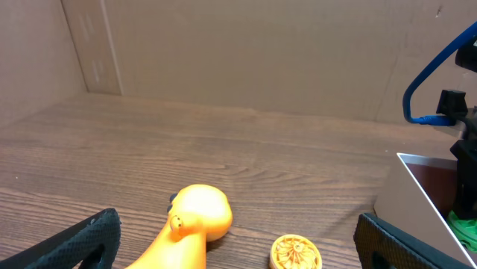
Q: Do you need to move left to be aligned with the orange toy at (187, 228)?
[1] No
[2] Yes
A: 2
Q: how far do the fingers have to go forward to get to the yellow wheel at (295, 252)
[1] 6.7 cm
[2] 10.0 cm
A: 2
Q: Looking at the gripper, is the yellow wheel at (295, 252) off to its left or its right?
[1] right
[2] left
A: 1
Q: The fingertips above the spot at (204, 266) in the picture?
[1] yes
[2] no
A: 1
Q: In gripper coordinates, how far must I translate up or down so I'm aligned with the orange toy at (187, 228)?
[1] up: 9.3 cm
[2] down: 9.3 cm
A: 2
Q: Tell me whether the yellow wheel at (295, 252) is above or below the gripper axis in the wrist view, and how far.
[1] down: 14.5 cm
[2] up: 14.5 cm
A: 1
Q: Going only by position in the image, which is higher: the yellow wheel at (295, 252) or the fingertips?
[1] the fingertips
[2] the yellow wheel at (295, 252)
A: 1
